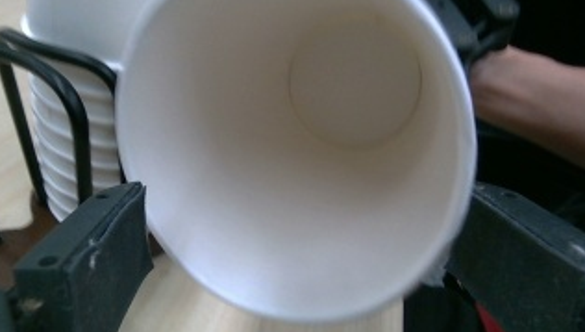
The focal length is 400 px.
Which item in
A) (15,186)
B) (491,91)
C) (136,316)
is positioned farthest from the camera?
(491,91)

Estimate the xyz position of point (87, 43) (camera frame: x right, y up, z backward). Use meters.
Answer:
(-0.086, 0.052, -0.163)

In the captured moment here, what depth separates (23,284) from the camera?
0.061 metres

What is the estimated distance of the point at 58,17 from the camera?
0.159 m

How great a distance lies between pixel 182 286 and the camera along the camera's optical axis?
0.765 feet

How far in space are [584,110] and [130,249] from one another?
348 millimetres

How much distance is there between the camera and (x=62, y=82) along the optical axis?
143 millimetres

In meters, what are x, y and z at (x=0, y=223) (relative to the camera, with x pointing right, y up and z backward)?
(-0.180, -0.035, -0.231)

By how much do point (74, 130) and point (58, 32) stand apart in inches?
1.90

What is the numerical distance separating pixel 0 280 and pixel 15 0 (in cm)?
45.1

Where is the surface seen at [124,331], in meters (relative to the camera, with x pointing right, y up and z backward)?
(-0.089, -0.087, -0.202)

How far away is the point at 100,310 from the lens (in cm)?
7.0

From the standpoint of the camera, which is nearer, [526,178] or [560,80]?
[560,80]

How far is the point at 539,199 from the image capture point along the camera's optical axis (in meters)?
0.435

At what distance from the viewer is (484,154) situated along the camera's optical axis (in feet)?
1.353

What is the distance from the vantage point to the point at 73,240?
0.068 meters

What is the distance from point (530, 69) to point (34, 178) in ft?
1.137

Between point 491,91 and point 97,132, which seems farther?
point 491,91

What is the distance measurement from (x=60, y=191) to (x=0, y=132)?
132mm

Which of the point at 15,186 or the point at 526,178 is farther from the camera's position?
the point at 526,178

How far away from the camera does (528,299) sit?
0.070 meters

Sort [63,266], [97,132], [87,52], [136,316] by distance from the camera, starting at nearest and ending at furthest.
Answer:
1. [63,266]
2. [87,52]
3. [97,132]
4. [136,316]

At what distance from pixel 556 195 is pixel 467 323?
18.8 centimetres
